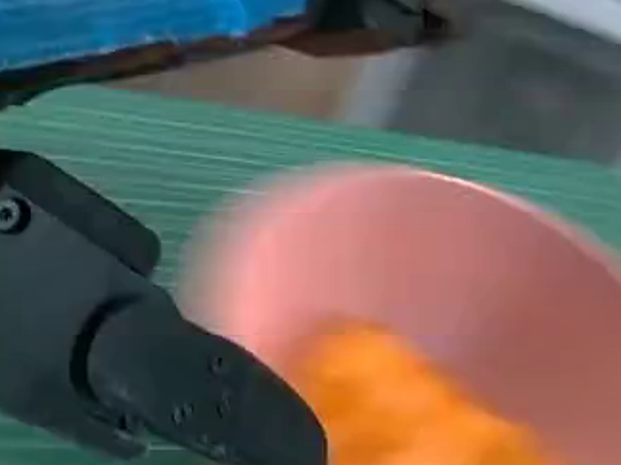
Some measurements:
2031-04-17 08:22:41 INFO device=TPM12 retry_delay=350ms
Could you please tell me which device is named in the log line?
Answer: The device named in the log line is TPM12.
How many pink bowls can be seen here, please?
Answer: One pink bowl
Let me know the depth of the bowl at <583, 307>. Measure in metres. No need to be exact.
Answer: Roughly 0.34 m.
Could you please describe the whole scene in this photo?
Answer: A blurry pink bowl holding something bright orange sits on a green surface with thin pale lines. Dark gripper parts reach in from the left, and something blue shows at the top left. The background beyond the green surface is brown and grey.
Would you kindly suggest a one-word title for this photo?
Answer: Motion
